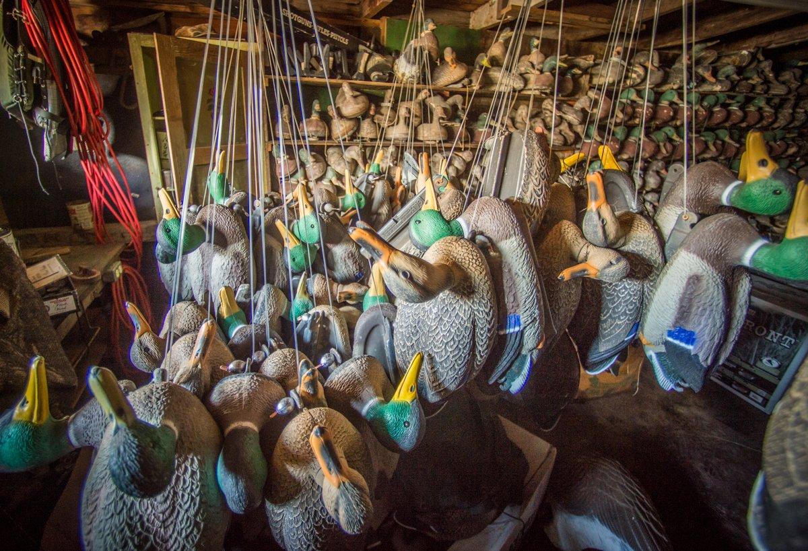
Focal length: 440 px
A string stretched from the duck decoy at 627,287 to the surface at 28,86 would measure 128 centimetres.
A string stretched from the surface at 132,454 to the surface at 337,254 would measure 64 centimetres.
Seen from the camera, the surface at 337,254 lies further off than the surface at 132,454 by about 59 centimetres.
